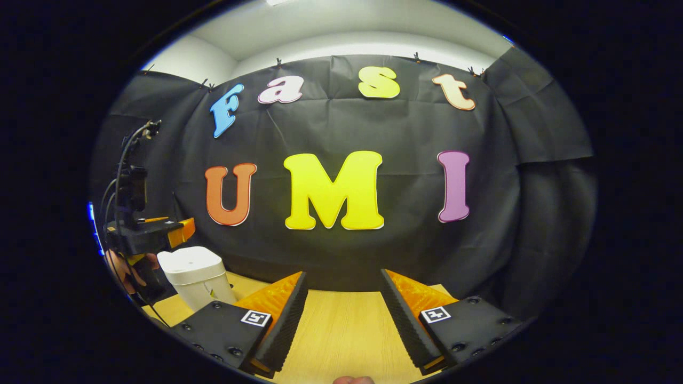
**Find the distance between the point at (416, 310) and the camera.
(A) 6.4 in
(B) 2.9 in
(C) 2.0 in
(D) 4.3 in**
B

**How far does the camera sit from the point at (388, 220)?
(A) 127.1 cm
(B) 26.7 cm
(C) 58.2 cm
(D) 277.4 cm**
C

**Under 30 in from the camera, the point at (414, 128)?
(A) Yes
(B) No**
A

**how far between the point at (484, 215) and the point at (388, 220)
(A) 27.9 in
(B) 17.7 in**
B

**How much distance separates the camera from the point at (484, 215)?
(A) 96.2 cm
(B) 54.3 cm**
B

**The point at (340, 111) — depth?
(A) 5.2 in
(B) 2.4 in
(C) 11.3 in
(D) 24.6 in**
D

